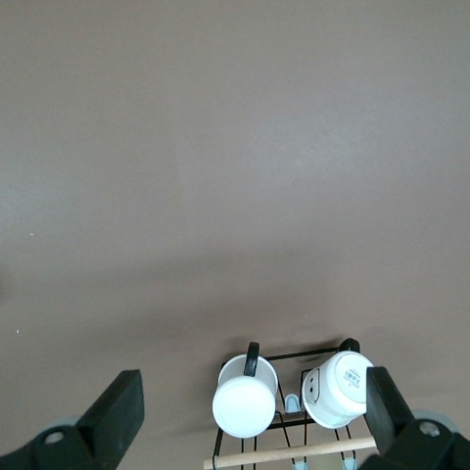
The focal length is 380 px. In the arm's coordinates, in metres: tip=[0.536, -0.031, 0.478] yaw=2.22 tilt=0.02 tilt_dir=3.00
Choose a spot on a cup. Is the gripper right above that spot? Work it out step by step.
Cup: at (244, 400)
Spot straight below the gripper: (266, 244)
Error right in the picture ~ -0.033 m
Error up in the picture ~ -0.200 m
Picture right, in the arm's axes = (cos(yaw), sin(yaw)) = (cos(2.22), sin(2.22)) = (-0.605, 0.797)
Picture up, in the arm's axes = (-sin(yaw), cos(yaw)) = (-0.797, -0.605)
Move = error right * picture right + error up * picture up = -0.033 * (-0.605, 0.797) + (-0.200) * (-0.797, -0.605) = (0.179, 0.095) m
Target = tip + move = (0.536, -0.031) + (0.179, 0.095) = (0.715, 0.064) m
Distance to move = sqrt(0.179**2 + 0.095**2) = 0.203 m
Lined up (within 0.02 m)? 0.203 >= 0.02, so no
